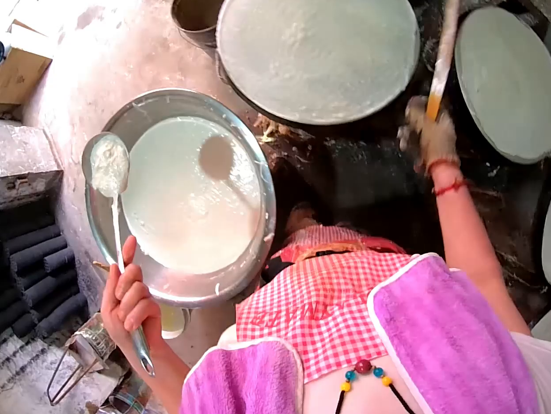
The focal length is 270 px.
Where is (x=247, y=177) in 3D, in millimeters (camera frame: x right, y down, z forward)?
(-76, -77, 717)

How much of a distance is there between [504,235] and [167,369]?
92.5cm

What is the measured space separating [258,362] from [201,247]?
0.584m

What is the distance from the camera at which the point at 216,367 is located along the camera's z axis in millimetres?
217

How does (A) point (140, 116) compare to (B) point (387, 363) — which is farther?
(A) point (140, 116)

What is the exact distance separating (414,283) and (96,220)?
79.2 cm

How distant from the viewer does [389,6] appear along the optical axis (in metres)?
0.382

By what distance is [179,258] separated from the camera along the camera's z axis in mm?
774

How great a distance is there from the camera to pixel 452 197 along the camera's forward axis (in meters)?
0.345

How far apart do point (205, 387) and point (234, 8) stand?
1.920ft

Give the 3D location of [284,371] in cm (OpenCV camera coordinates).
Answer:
(0.3, 13.8, 19.7)

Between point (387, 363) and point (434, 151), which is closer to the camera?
point (387, 363)

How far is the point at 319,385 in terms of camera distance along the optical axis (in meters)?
0.188

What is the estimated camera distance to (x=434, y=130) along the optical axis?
362 millimetres

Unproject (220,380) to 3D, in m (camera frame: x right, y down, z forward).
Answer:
(-0.053, 0.152, 0.200)

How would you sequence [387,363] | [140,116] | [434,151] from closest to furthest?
[387,363]
[434,151]
[140,116]

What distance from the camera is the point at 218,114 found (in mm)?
595

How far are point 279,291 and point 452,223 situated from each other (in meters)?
0.270

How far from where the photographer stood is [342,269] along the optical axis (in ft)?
1.041

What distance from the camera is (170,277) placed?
784mm

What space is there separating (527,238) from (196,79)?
153.7 centimetres

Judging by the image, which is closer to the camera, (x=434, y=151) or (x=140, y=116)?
(x=434, y=151)

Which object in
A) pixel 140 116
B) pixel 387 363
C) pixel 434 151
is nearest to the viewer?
pixel 387 363
